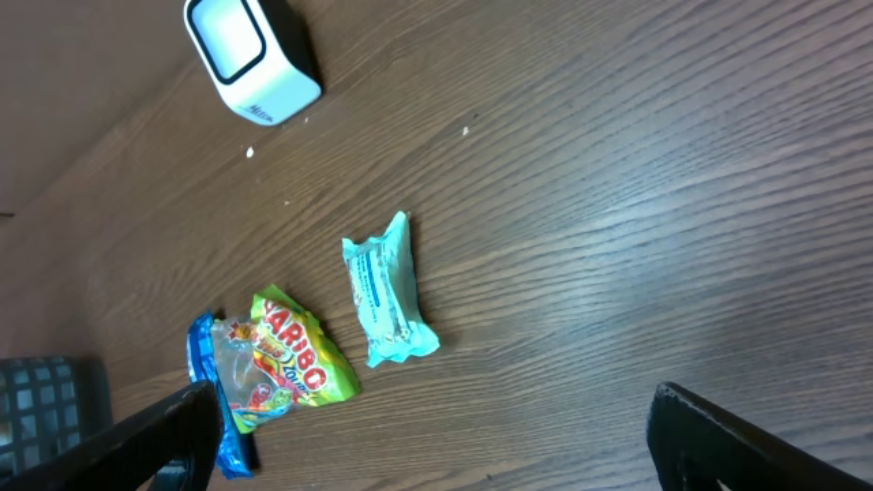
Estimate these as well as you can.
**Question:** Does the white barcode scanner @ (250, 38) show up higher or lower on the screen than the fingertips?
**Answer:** In the frame, the white barcode scanner @ (250, 38) appears higher than the fingertips.

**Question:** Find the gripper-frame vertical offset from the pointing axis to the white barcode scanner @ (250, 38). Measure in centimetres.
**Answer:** The up/down move of the end effector in its own frame that lines it up with the white barcode scanner @ (250, 38) is 7.5 centimetres up.

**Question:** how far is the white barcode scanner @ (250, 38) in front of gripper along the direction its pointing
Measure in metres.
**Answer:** About 0.379 metres.

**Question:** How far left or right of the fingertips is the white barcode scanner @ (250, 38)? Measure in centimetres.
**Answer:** Roughly 17.3 centimetres to the left for the white barcode scanner @ (250, 38).

